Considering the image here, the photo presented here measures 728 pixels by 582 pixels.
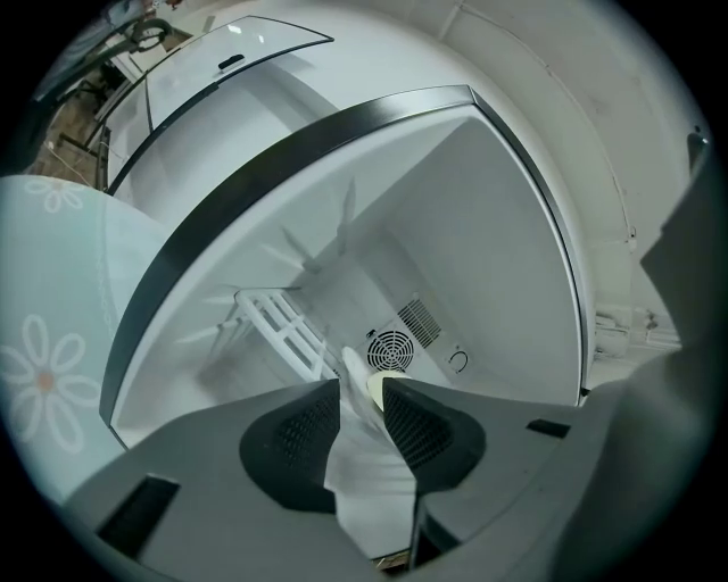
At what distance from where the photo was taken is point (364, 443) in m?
0.287

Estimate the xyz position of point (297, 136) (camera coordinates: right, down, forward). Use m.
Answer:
(-0.029, -0.066, 0.056)

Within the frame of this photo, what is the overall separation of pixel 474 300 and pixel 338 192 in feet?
0.736

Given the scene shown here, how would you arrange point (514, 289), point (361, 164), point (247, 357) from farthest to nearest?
point (247, 357) → point (514, 289) → point (361, 164)

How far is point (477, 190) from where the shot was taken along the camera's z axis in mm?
114

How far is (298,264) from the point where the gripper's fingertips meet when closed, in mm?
102

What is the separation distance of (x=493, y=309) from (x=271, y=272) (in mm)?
249

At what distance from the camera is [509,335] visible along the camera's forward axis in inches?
7.52

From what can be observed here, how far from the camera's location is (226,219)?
0.176 feet

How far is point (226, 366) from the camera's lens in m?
0.244

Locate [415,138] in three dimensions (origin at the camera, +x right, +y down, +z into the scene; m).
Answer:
(0.028, -0.083, 0.072)

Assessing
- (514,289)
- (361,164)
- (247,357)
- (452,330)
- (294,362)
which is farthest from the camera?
(452,330)

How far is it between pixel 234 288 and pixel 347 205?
3.26 inches

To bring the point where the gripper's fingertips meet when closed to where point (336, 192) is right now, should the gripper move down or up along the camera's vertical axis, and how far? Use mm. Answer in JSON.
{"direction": "up", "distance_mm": 102}

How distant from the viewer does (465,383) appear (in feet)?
0.992

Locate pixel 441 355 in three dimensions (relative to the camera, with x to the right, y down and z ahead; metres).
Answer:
(0.149, 0.123, 0.301)

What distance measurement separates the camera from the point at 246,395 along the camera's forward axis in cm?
24.7

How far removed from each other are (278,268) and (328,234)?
4.4cm

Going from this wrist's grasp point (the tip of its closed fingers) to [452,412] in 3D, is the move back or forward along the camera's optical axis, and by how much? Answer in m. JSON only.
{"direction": "back", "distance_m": 0.053}

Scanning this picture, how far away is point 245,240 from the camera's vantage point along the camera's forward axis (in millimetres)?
60

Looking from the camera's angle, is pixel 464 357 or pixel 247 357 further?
pixel 464 357

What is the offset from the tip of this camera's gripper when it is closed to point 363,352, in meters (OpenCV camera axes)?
(-0.009, 0.048, 0.161)

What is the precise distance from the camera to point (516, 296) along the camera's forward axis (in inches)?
5.77

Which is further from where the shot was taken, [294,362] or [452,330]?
[452,330]

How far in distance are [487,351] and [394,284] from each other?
212 mm

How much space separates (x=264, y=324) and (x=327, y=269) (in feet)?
0.568
